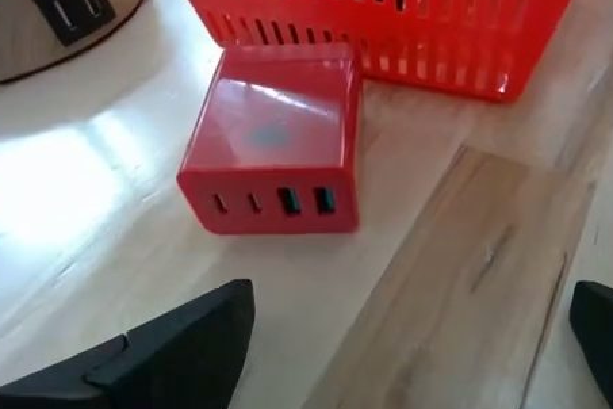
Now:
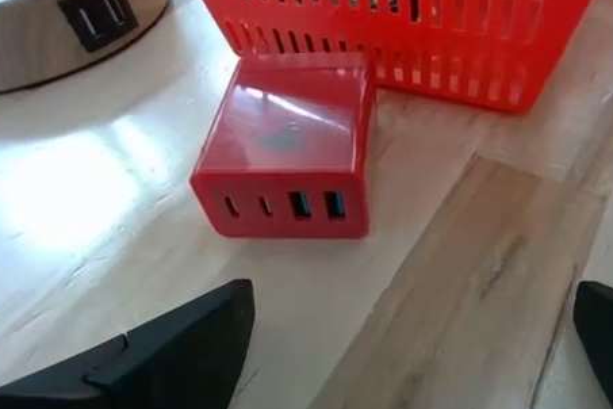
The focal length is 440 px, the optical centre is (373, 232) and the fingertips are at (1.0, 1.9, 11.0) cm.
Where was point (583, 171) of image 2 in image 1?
[571, 159]
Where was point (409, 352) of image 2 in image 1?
[402, 346]
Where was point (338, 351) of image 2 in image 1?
[330, 346]
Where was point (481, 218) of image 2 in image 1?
[470, 209]
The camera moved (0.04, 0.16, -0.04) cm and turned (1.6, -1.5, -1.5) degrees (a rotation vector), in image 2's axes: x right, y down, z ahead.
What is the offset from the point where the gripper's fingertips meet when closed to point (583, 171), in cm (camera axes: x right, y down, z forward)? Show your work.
Match in image 1: (571, 159)
Lens distortion: small
With the camera's turn undone = (571, 159) rotated by (-1.6, 1.5, 1.5) degrees = (586, 176)
Disparity in y = 176 - 171 = 5 px, too small to triangulate
Depth by eye ≈ 12.2 cm
Right of the camera = (x - centre x) · depth / focal length = (583 - 373) · 12.2 / 440 = 5.8 cm
Down from the camera = (y - centre y) · depth / focal length = (171 - 232) · 12.2 / 440 = -1.7 cm
Offset = (right, down, depth) - fingertips = (5.8, -1.7, 12.2) - (1.0, 1.9, 11.0) = (4.8, -3.6, 1.2) cm
Between the fingers? no
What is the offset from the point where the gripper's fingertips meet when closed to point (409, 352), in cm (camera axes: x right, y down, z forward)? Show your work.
Match in image 1: (402, 346)
Lens distortion: small
With the camera's turn undone = (402, 346) rotated by (-1.6, 1.5, 1.5) degrees = (411, 360)
Disparity in y = 360 - 352 = 8 px, too small to triangulate
Depth by eye ≈ 9.4 cm
Right of the camera = (x - centre x) · depth / focal length = (409 - 373) · 9.4 / 440 = 0.8 cm
Down from the camera = (y - centre y) · depth / focal length = (352 - 232) · 9.4 / 440 = 2.6 cm
Offset = (right, down, depth) - fingertips = (0.8, 2.6, 9.4) - (1.0, 1.9, 11.0) = (-0.2, 0.7, -1.6) cm
Between the fingers? yes
